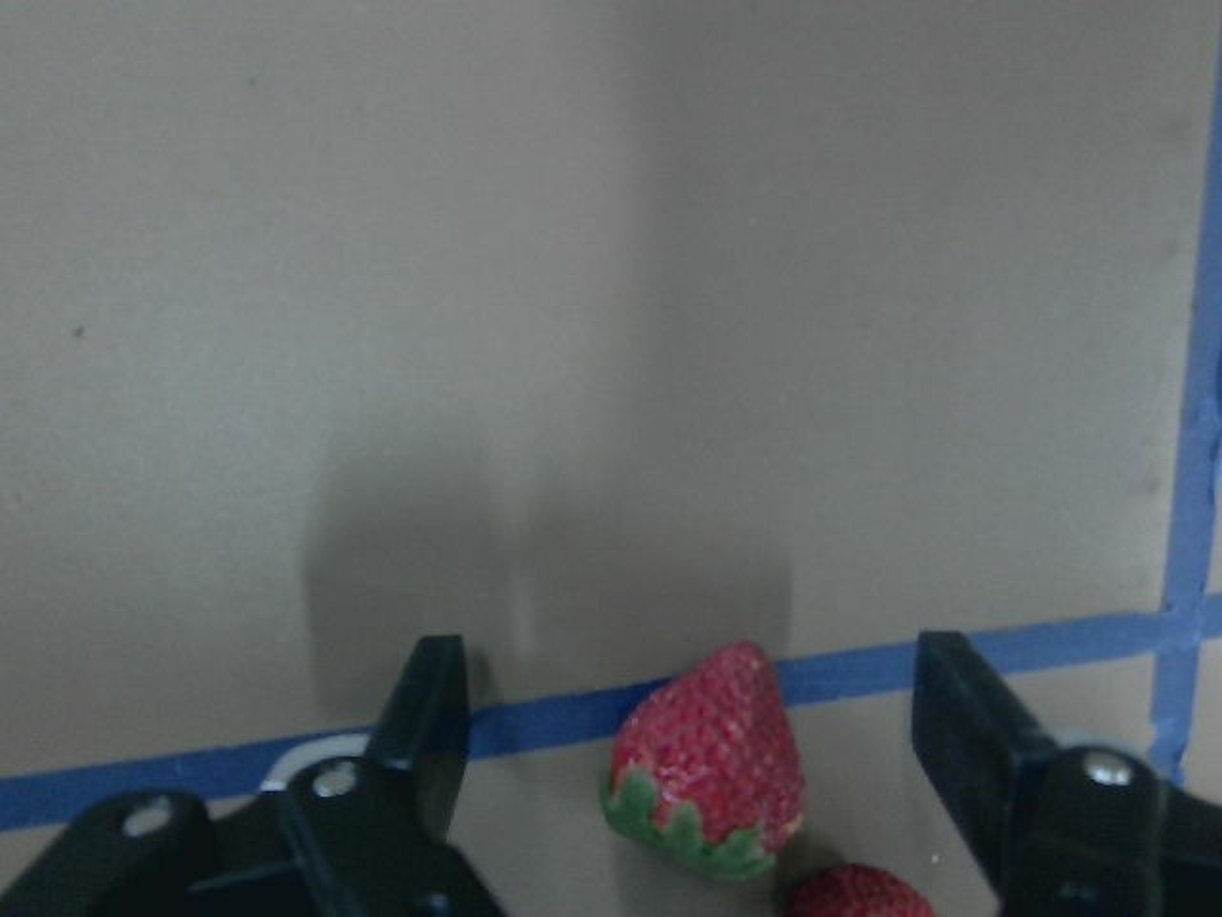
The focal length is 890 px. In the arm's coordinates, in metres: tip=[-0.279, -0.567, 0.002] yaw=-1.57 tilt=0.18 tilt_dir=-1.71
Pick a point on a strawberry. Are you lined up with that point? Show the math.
Strawberry: at (701, 784)
Where the gripper would land: (690, 672)
Gap right in the image ~ -0.004 m
Gap up in the image ~ -0.005 m
Image right, in the arm's axes = (cos(yaw), sin(yaw)) = (cos(-1.57), sin(-1.57)) = (0.001, -1.000)
Image up, in the arm's axes = (-sin(yaw), cos(yaw)) = (1.000, 0.001)
Move = gap right * image right + gap up * image up = -0.004 * (0.001, -1.000) + (-0.005) * (1.000, 0.001) = (-0.005, 0.004) m
Target = tip + move = (-0.279, -0.567) + (-0.005, 0.004) = (-0.284, -0.563) m
Distance to move = sqrt((-0.005)**2 + 0.004**2) = 0.006 m
Lined up (within 0.02 m)? 0.006 < 0.02, so yes
